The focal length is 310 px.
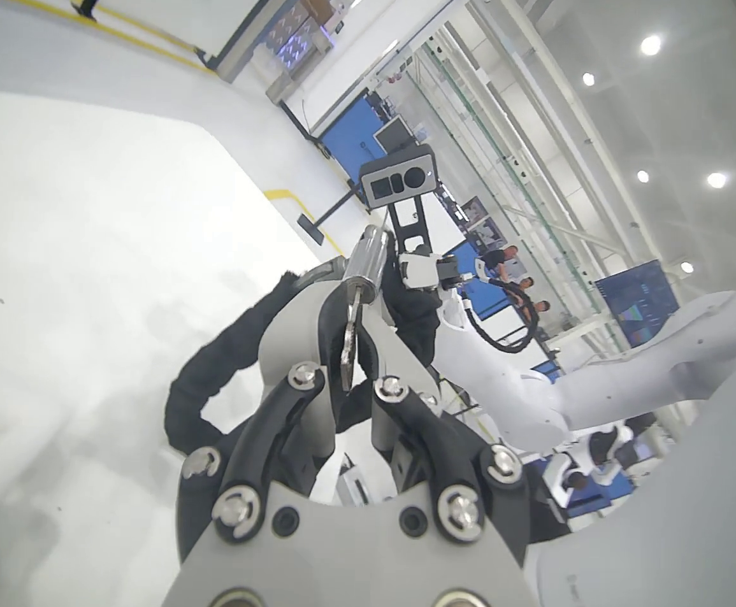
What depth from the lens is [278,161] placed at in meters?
2.873

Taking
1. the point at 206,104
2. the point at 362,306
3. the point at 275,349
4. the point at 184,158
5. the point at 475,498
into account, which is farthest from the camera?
the point at 206,104

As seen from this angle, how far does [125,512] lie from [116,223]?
28.8cm

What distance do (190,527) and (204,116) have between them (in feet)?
9.329

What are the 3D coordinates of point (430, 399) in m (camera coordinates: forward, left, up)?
(0.091, -0.018, -0.028)

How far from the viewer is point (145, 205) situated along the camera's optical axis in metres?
0.362

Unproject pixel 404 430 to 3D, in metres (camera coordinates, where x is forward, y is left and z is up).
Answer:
(0.080, -0.009, -0.033)

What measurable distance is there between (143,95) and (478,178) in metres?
4.519

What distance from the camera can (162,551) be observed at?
0.196 meters

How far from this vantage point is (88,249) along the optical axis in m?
0.270

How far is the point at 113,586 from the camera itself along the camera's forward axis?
163 millimetres

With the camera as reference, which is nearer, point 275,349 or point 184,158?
point 275,349

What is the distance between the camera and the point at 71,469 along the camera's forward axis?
17.9 centimetres

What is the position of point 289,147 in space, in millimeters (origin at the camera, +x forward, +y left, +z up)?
(3313, 872, 1747)

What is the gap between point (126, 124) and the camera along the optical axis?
0.404 metres

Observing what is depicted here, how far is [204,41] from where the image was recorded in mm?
2514

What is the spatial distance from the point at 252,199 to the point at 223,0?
294.5 cm

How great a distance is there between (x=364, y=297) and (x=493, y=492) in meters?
0.088

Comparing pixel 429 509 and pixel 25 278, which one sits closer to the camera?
pixel 429 509

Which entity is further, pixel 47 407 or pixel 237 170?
pixel 237 170

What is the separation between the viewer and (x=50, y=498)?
0.531ft

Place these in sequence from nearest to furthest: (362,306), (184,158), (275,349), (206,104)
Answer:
(275,349) < (362,306) < (184,158) < (206,104)

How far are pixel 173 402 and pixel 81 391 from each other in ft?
0.249
